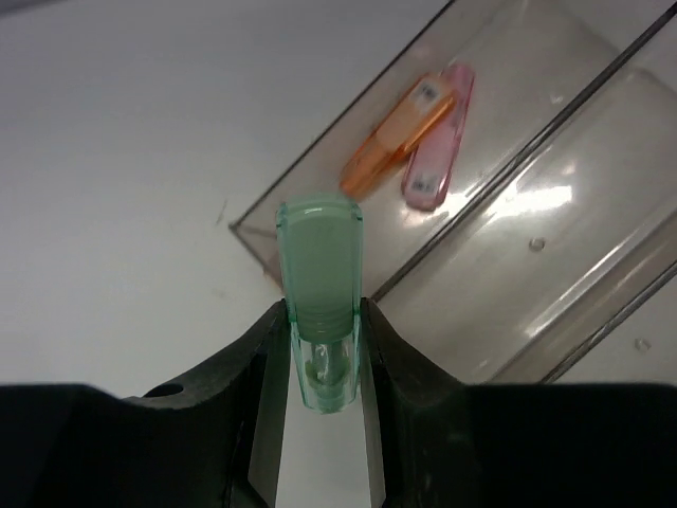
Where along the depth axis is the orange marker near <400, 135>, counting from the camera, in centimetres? approx. 24.4 centimetres
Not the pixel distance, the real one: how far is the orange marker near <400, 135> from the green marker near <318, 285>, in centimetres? approx. 13.9 centimetres
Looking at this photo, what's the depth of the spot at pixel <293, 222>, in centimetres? approx. 13.1 centimetres
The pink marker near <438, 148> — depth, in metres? approx. 0.244 metres
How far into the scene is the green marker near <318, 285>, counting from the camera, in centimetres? approx. 13.8 centimetres
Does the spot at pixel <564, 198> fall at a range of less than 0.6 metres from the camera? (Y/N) Y
